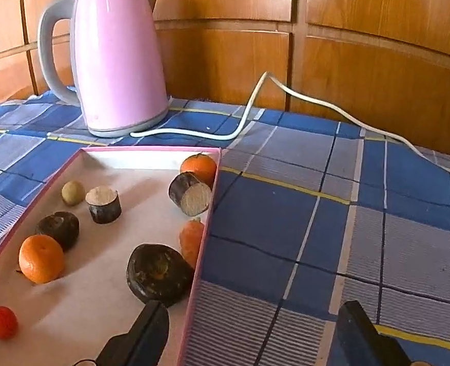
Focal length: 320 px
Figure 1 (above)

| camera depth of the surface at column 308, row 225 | 29.8 centimeters |
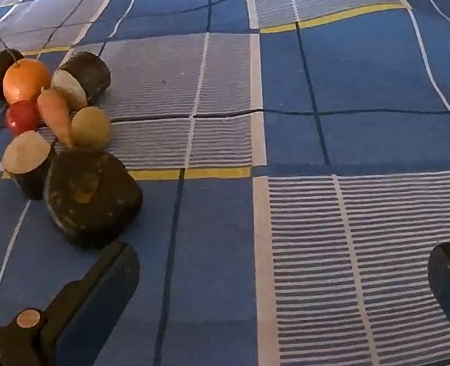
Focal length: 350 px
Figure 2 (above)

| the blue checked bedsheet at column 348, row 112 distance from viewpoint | 20.4 centimeters |
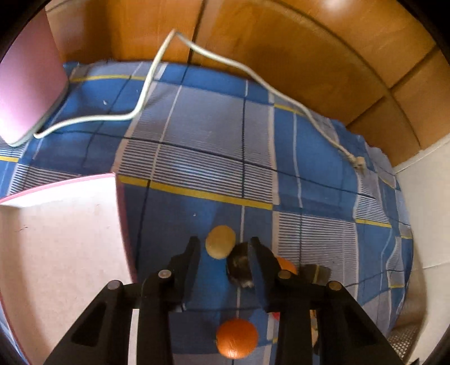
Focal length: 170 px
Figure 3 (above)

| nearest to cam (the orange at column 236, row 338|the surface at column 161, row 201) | the orange at column 236, row 338 |
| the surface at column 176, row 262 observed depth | 8.2 centimeters |
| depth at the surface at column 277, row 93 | 22.8 centimeters |
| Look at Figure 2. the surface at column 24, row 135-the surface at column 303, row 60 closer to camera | the surface at column 24, row 135 |
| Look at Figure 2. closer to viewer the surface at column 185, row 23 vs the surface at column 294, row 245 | the surface at column 294, row 245 |
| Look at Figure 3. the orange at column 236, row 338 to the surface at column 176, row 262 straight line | 8.6 centimeters |
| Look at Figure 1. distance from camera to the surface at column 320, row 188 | 35.0 centimeters |
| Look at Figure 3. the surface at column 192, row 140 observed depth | 17.9 centimeters |
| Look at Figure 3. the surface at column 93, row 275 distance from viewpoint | 10.4 centimeters |
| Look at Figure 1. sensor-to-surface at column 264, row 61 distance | 52.3 centimeters |
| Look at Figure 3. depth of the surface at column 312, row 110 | 30.1 centimeters |
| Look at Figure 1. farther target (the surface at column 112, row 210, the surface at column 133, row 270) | the surface at column 112, row 210 |
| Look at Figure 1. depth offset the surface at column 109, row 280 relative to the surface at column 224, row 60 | -31.5 centimeters |
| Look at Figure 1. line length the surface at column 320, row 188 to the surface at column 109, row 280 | 24.4 centimeters |
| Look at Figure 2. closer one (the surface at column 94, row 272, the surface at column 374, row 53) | the surface at column 94, row 272 |
